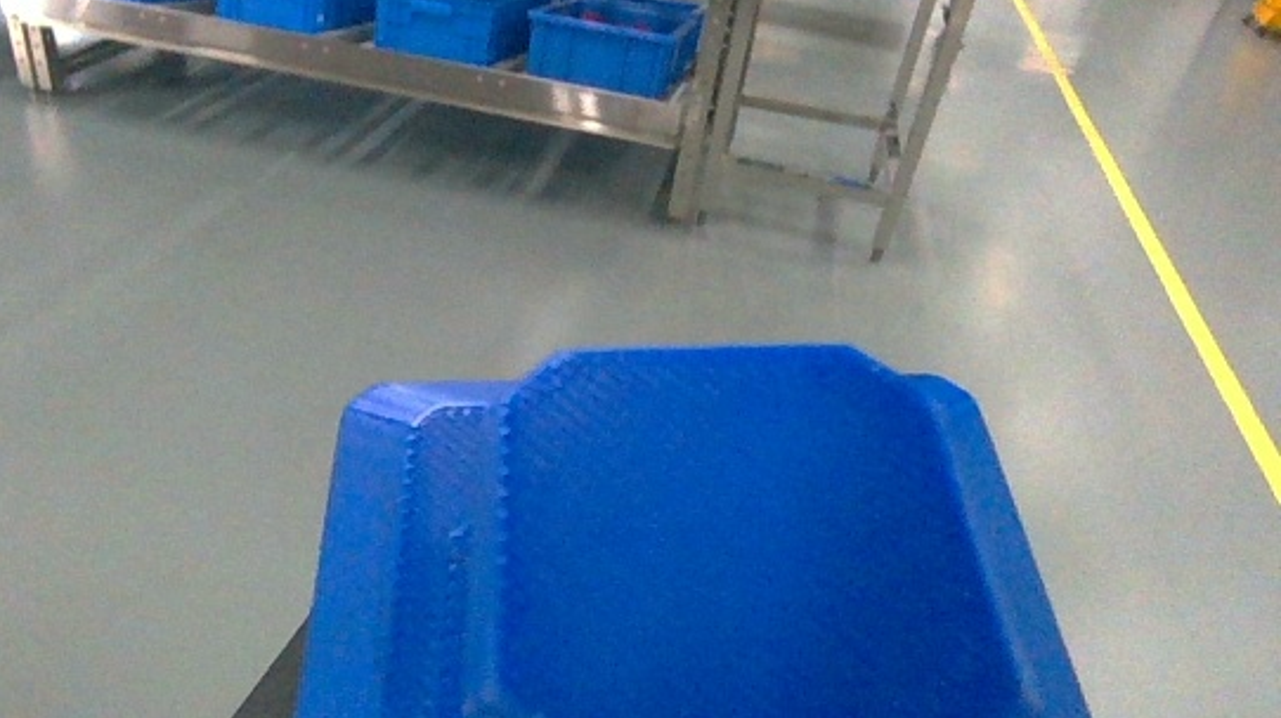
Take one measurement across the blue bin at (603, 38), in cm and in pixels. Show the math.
True size ~ 41.2 cm
Endpoints: (533, 26), (693, 54)
Apparent size = sqrt((693 - 533)**2 + (54 - 26)**2) = 162 px
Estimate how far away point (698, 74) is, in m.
2.27
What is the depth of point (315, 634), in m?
0.07
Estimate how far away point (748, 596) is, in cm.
6.2
